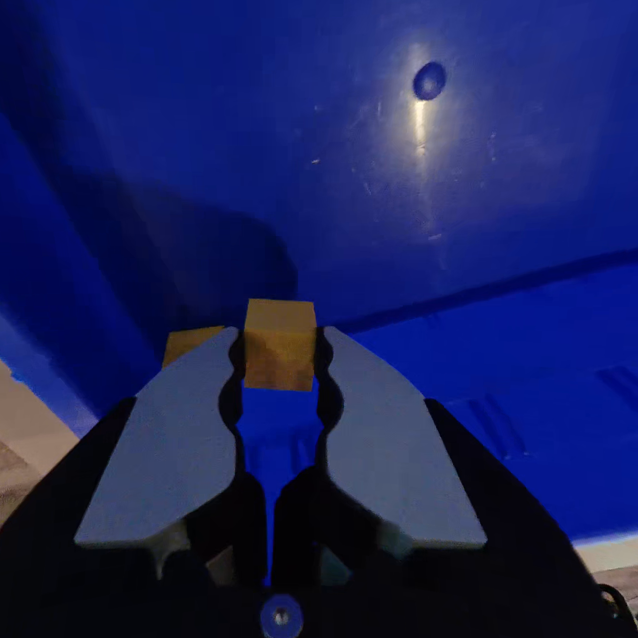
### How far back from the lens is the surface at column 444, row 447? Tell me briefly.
3.2 inches.

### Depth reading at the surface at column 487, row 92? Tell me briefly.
5.4 inches, roughly.

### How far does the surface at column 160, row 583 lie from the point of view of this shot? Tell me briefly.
2.2 inches, roughly.

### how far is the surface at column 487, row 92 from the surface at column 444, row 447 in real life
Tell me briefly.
4.6 inches or so.

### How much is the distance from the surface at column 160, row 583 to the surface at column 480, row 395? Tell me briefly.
roughly 5.0 inches

